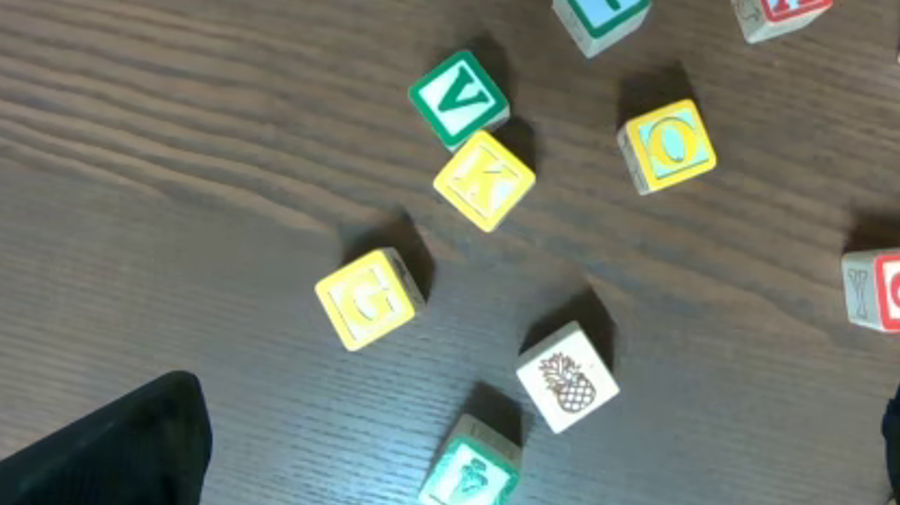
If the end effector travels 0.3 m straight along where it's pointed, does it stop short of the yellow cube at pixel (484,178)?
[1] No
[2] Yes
[1] No

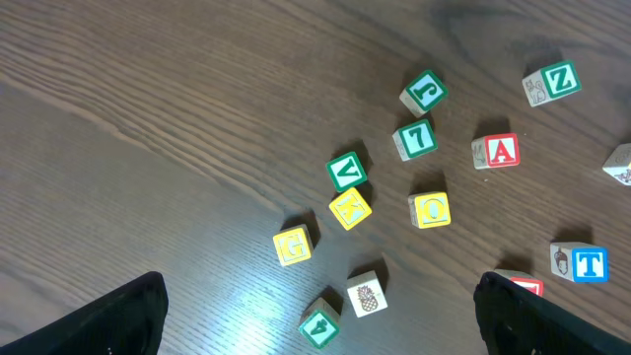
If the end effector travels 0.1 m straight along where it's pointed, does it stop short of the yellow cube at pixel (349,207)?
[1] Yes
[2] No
[1] Yes

